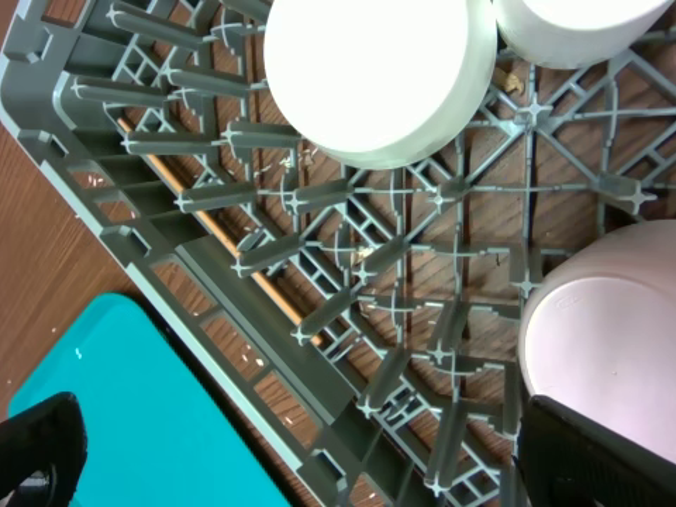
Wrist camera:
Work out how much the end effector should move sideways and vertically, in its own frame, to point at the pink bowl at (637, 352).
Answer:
Right by 13.2 cm, down by 3.8 cm.
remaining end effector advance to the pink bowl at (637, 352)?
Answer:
7.4 cm.
